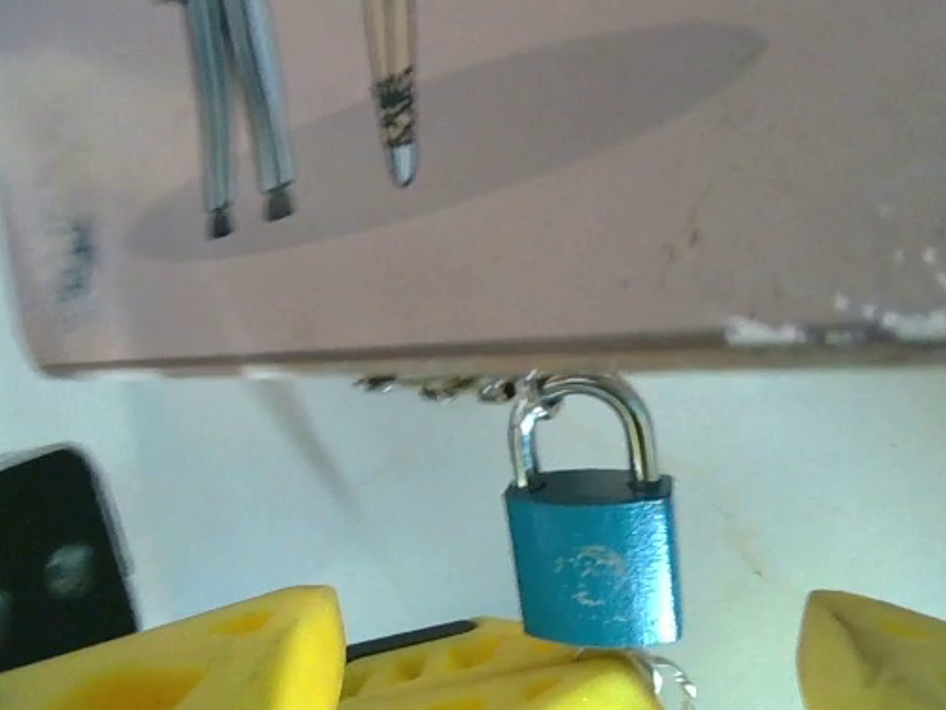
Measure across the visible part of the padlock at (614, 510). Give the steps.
Real span ≈ 2.3 cm
Opposite edges: (510, 517), (672, 507)
Apparent span = √((672 - 510)² + (517 - 507)²) = 162 px
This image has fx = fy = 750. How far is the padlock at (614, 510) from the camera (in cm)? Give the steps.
Depth = focal length · real span / apparent span = 750 · 2.3 / 162 = 10.6 cm
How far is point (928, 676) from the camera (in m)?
0.065
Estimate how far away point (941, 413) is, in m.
0.124
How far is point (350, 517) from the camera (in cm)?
24.0
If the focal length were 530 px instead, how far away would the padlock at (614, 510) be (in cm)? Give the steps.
Depth = focal length · real span / apparent span = 530 · 2.3 / 162 = 7.5 cm
